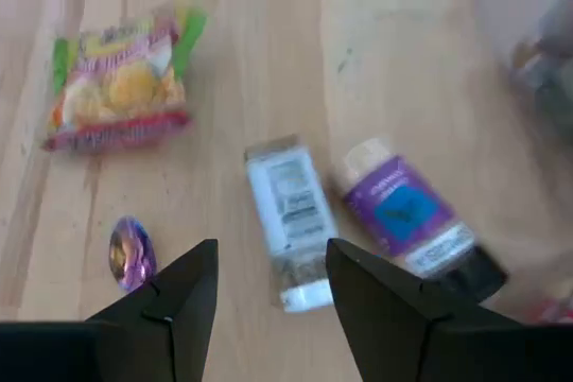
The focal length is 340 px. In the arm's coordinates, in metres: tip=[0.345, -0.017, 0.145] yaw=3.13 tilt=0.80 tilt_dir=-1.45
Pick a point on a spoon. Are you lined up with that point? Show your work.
Spoon: at (132, 255)
Going straight down, the gripper lands at: (280, 297)
Offset right in the image ≈ -0.100 m
Offset up in the image ≈ 0.031 m
Image right, in the arm's axes = (cos(yaw), sin(yaw)) = (cos(3.13), sin(3.13)) = (-1.000, 0.012)
Image up, in the arm's axes = (-sin(yaw), cos(yaw)) = (-0.012, -1.000)
Move = offset right * image right + offset up * image up = -0.100 * (-1.000, 0.012) + 0.031 * (-0.012, -1.000) = (0.100, -0.032) m
New position = tip + move = (0.345, -0.017) + (0.100, -0.032) = (0.445, -0.049) m
Distance to move = sqrt(0.100^2 + (-0.032)^2) = 0.105 m
Lined up (within 0.02 m)? 0.105 >= 0.02, so no
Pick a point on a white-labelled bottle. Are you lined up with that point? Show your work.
White-labelled bottle: at (287, 238)
Going straight down, the gripper lands at: (280, 297)
Offset right in the image ≈ 0.007 m
Offset up in the image ≈ 0.032 m
Image right, in the arm's axes = (cos(yaw), sin(yaw)) = (cos(3.13), sin(3.13)) = (-1.000, 0.012)
Image up, in the arm's axes = (-sin(yaw), cos(yaw)) = (-0.012, -1.000)
Move = offset right * image right + offset up * image up = 0.007 * (-1.000, 0.012) + 0.032 * (-0.012, -1.000) = (-0.007, -0.032) m
New position = tip + move = (0.345, -0.017) + (-0.007, -0.032) = (0.338, -0.049) m
Distance to move = sqrt((-0.007)^2 + (-0.032)^2) = 0.033 m
Lined up (within 0.02 m)? 0.033 >= 0.02, so no
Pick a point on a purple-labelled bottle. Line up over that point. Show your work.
Purple-labelled bottle: at (410, 210)
Going straight down, the gripper lands at: (280, 297)
Offset right in the image ≈ 0.077 m
Offset up in the image ≈ 0.045 m
Image right, in the arm's axes = (cos(yaw), sin(yaw)) = (cos(3.13), sin(3.13)) = (-1.000, 0.012)
Image up, in the arm's axes = (-sin(yaw), cos(yaw)) = (-0.012, -1.000)
Move = offset right * image right + offset up * image up = 0.077 * (-1.000, 0.012) + 0.045 * (-0.012, -1.000) = (-0.078, -0.044) m
New position = tip + move = (0.345, -0.017) + (-0.078, -0.044) = (0.267, -0.061) m
Distance to move = sqrt((-0.078)^2 + (-0.044)^2) = 0.090 m
Lined up before the move (within 0.02 m)? 0.090 >= 0.02, so no
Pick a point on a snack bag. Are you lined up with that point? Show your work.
Snack bag: at (121, 84)
Going straight down, the gripper lands at: (280, 297)
Offset right in the image ≈ -0.106 m
Offset up in the image ≈ 0.147 m
Image right, in the arm's axes = (cos(yaw), sin(yaw)) = (cos(3.13), sin(3.13)) = (-1.000, 0.012)
Image up, in the arm's axes = (-sin(yaw), cos(yaw)) = (-0.012, -1.000)
Move = offset right * image right + offset up * image up = -0.106 * (-1.000, 0.012) + 0.147 * (-0.012, -1.000) = (0.104, -0.148) m
New position = tip + move = (0.345, -0.017) + (0.104, -0.148) = (0.449, -0.165) m
Distance to move = sqrt(0.104^2 + (-0.148)^2) = 0.181 m
Lined up (within 0.02 m)? 0.181 >= 0.02, so no
